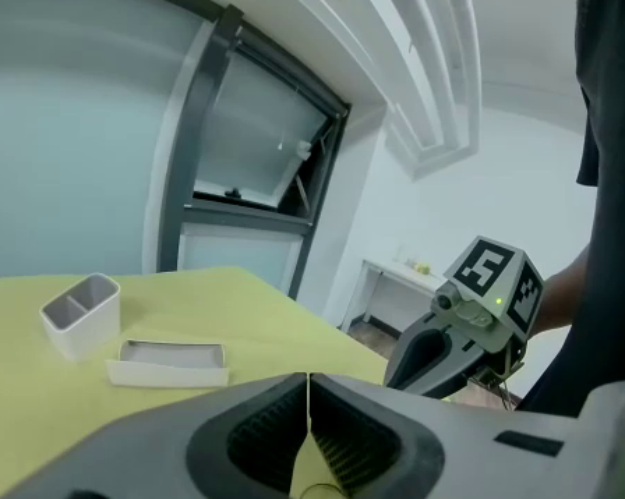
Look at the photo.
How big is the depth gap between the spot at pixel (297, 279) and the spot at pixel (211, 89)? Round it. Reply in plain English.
33 inches behind.
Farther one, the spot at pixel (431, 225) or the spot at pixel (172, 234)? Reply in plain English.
The spot at pixel (431, 225), I'd say.
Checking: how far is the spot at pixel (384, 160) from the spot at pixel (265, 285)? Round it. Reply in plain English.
Just about 45 inches.
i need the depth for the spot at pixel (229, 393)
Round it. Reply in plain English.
3 inches from the camera.
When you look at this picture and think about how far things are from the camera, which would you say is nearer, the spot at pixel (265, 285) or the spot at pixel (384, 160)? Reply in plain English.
The spot at pixel (265, 285) is nearer.
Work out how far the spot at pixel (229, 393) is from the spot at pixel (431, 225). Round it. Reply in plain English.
Approximately 84 inches.
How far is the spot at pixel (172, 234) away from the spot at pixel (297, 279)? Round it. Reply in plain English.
I get 36 inches.
